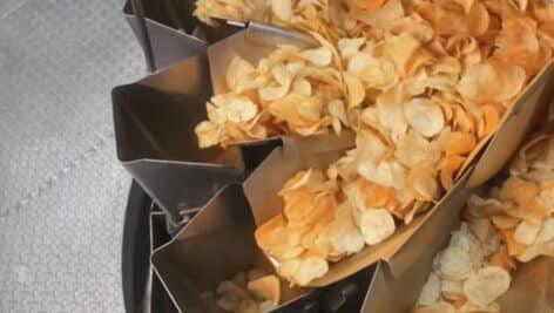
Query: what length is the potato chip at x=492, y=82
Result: About 0.06 m
